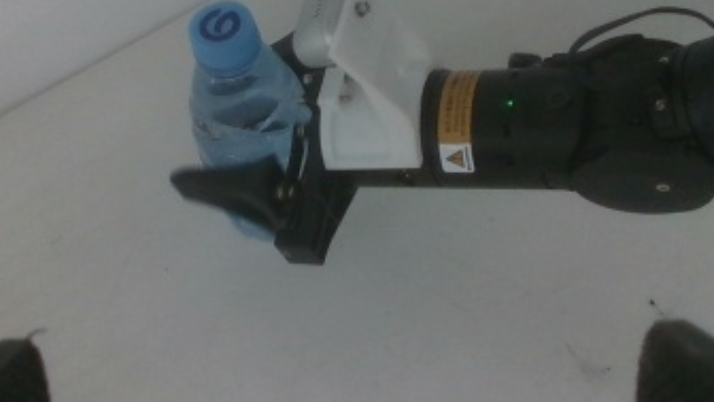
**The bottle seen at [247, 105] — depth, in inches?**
17.6 inches or so.

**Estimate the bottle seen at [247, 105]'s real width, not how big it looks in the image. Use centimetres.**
5.1 centimetres, roughly.

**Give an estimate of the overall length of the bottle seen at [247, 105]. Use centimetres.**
around 7.4 centimetres

